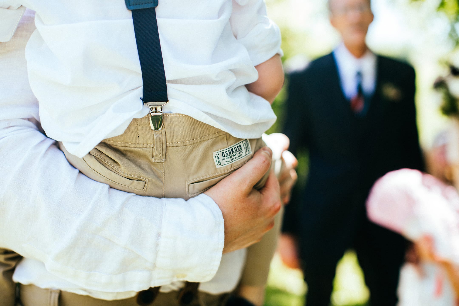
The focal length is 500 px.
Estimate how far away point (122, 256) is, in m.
0.513
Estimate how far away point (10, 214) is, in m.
0.496
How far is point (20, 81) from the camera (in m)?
0.529
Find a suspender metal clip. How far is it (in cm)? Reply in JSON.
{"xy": [156, 114], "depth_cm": 52.4}
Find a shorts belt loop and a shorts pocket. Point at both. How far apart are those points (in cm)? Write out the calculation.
Shorts belt loop: at (159, 146), depth: about 53.9 cm
Shorts pocket: at (113, 171), depth: about 53.7 cm
Difference in the image plane: about 5.6 cm
Depth difference = 53.9 - 53.7 = 0.2 cm
Straight-line distance = sqrt(difference in the image plane^2 + depth difference^2) = sqrt(5.6^2 + 0.2^2) = 5.6 cm
